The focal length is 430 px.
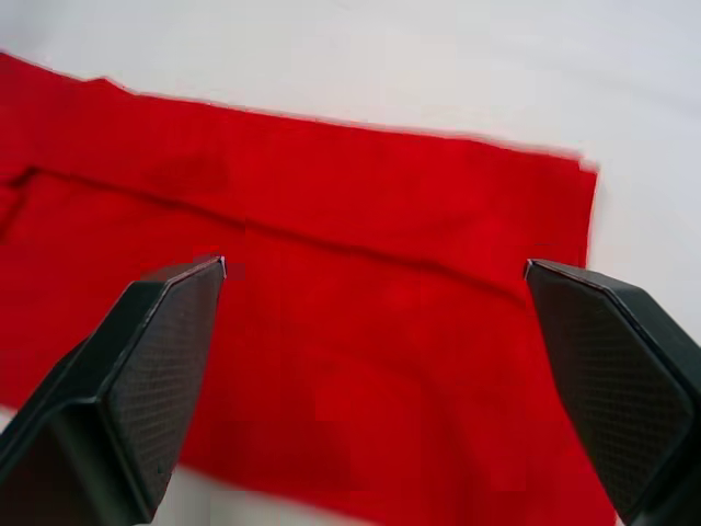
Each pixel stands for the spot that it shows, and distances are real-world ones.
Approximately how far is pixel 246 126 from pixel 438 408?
0.171 metres

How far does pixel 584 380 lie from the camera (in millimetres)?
75

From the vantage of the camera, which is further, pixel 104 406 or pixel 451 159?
pixel 451 159

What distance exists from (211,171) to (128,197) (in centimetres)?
4.7

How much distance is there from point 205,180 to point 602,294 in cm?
19.1

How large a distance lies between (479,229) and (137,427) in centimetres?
16.1

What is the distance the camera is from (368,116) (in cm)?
23.8

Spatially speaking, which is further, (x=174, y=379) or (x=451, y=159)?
(x=451, y=159)

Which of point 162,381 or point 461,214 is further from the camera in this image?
point 461,214

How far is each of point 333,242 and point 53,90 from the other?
0.201m

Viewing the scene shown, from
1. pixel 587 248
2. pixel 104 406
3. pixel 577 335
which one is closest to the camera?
pixel 104 406

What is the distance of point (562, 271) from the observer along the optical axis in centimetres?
8.5

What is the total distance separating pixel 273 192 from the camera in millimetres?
210

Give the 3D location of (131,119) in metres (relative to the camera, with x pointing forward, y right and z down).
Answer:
(0.239, -0.123, -0.079)

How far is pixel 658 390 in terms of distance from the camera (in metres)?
0.058

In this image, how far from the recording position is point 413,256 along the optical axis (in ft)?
0.614

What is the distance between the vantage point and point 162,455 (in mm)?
68

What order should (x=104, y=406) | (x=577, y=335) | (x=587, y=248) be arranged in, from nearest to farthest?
(x=104, y=406), (x=577, y=335), (x=587, y=248)

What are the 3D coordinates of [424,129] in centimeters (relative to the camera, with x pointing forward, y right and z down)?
(23.2, 3.9, -7.1)

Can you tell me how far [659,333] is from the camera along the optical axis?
2.43 inches

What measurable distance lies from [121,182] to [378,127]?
0.138 metres

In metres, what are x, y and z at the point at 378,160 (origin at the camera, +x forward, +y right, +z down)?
(0.215, 0.014, -0.050)

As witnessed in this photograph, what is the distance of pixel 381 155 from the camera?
0.710 ft
